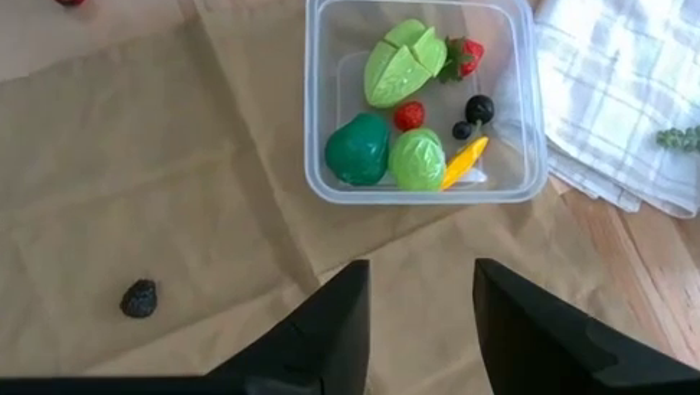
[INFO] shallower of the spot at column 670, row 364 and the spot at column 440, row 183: the spot at column 670, row 364
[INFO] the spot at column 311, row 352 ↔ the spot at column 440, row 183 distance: 28.8 cm
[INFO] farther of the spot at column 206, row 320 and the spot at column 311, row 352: the spot at column 206, row 320
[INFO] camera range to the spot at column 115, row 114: 37.6 cm
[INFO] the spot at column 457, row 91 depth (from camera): 39.7 cm
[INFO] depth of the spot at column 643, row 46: 40.6 cm
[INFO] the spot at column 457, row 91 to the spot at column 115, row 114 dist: 27.6 cm
